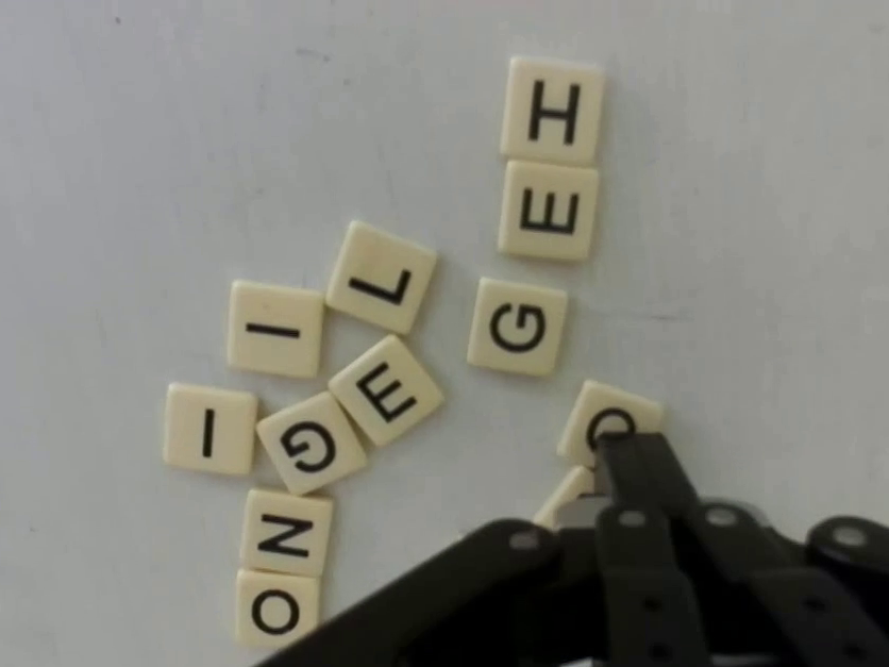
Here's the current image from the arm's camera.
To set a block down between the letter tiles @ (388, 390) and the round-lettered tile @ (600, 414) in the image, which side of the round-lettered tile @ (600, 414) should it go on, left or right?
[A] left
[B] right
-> A
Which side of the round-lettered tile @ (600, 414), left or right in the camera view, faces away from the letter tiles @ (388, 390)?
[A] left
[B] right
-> B
